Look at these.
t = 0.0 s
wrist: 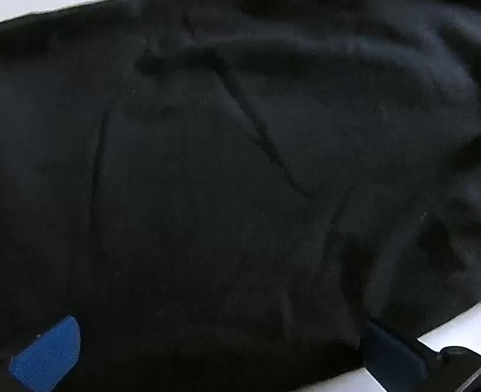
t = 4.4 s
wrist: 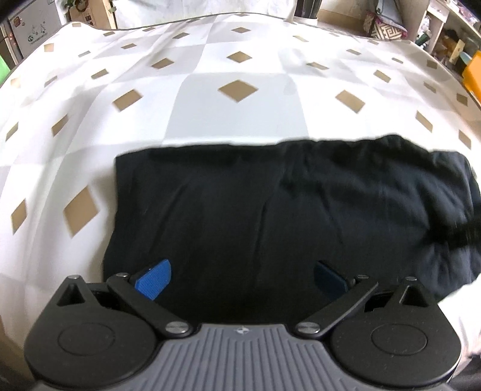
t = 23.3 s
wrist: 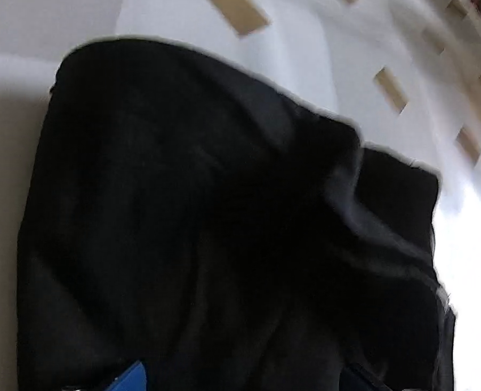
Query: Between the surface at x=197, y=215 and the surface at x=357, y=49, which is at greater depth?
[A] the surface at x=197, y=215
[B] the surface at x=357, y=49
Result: B
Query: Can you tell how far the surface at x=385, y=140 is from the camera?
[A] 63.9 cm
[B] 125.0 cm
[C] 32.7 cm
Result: C
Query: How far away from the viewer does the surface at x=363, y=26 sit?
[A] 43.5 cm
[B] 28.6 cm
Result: A
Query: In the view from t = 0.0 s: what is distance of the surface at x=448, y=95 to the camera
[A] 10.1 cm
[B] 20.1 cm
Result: B
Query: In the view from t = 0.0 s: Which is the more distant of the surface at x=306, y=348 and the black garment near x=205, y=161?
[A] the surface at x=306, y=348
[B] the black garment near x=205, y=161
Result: B
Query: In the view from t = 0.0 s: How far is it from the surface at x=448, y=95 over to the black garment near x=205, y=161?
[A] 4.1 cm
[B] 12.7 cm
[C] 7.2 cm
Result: B
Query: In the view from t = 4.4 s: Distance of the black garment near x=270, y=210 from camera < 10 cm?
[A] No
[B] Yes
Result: A
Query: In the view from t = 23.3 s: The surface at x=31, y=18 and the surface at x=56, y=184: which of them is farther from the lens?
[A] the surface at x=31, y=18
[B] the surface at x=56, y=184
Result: A
